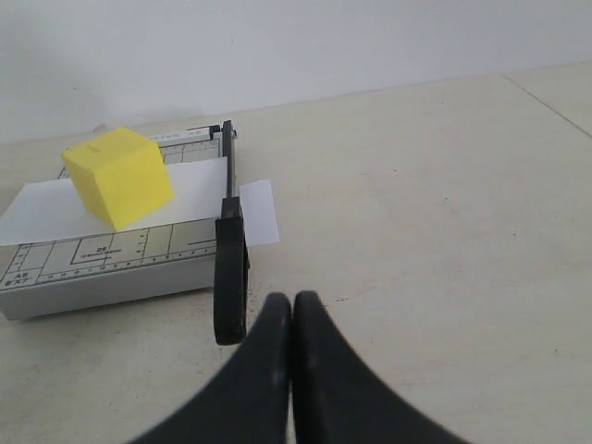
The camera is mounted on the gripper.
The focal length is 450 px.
Prompt: open gripper how much for the cube at [117, 168]? A rough figure will do. Reply in plain English.
Response: Just about 8 cm.

Prompt: How far does the cube at [117, 168] lie from the point of view of this shot? A rough figure will do. Reply in plain English.
Response: Estimated at 37 cm.

